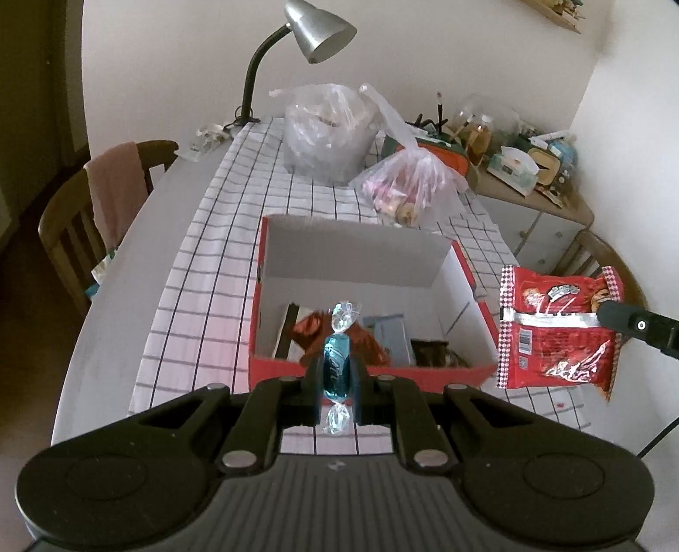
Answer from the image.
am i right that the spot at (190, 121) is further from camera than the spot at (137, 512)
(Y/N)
Y
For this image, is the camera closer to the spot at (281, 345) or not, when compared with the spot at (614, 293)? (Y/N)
N
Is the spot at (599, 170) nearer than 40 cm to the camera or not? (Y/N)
N
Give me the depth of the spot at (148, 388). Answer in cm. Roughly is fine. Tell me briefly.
Close to 32 cm.
